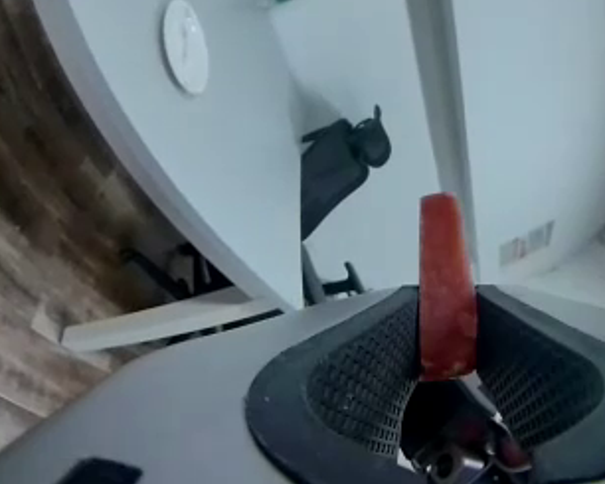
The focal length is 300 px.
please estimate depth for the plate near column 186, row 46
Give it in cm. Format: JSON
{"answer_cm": 44.3}
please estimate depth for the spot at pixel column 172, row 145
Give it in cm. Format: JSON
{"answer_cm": 40.2}
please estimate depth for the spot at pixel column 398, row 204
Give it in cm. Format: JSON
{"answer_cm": 176.7}
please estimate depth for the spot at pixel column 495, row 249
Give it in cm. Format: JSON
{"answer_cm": 198.3}
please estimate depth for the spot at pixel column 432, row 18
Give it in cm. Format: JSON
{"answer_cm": 94.0}
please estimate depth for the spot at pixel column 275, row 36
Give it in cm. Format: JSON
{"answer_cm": 104.4}
